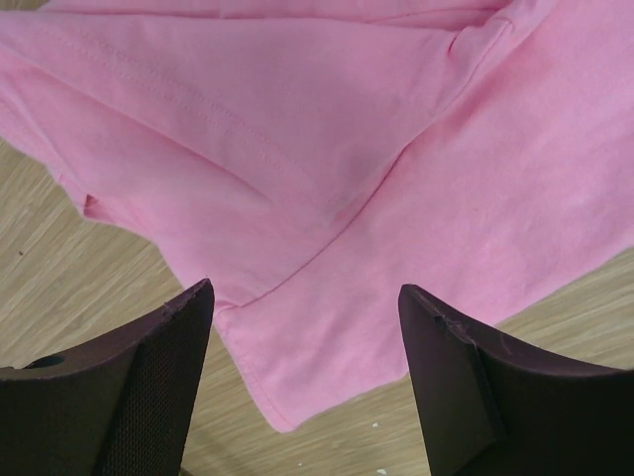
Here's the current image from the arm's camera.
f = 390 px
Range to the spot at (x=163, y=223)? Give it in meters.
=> The camera is 0.212 meters from the spot at (x=163, y=223).
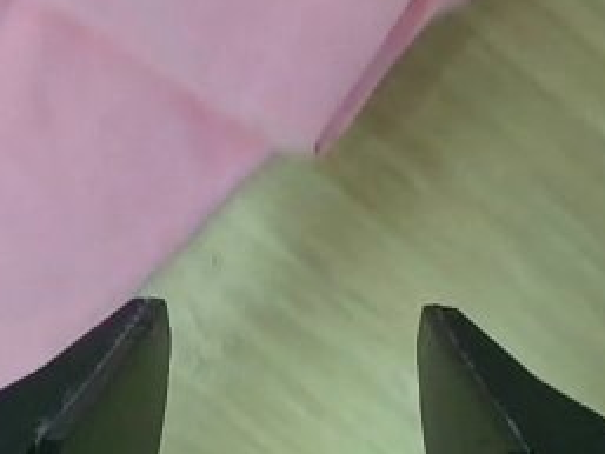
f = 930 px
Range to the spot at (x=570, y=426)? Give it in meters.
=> The camera is 0.094 meters from the spot at (x=570, y=426).
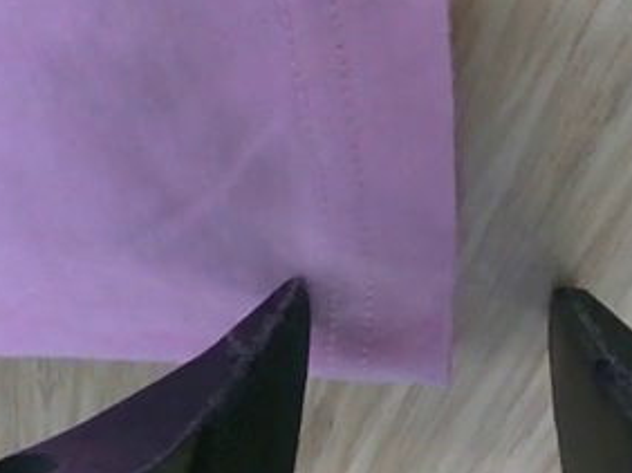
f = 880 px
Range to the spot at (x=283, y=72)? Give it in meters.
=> The camera is 0.120 meters from the spot at (x=283, y=72).
